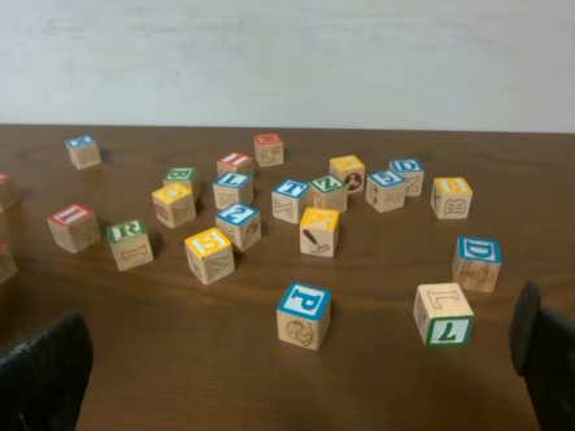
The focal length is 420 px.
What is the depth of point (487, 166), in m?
0.514
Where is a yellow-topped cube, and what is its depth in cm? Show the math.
Pixel: (173, 197)
Opposite edges: (169, 184), (179, 224)
Size in the image = √((179 − 169)² + (224 − 184)²) = 41 px
Actual size ≈ 4.1 cm
Depth = focal length × actual size ÷ size in the image = 420 × 4.1 ÷ 41 = 42.0 cm
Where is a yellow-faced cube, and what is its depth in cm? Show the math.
Pixel: (452, 192)
Opposite edges: (431, 198), (471, 198)
Size in the image = 471 − 431 = 40 px
Actual size ≈ 3.8 cm
Depth = focal length × actual size ÷ size in the image = 420 × 3.8 ÷ 40 = 39.9 cm
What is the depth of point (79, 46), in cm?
59.2
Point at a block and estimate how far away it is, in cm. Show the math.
Pixel: (303, 312)
Opposite edges: (296, 344), (310, 286)
Size in the image = √((310 − 296)² + (344 − 286)²) = 60 px
Actual size ≈ 4.1 cm
Depth = focal length × actual size ÷ size in the image = 420 × 4.1 ÷ 60 = 28.7 cm
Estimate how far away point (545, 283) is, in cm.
34.3
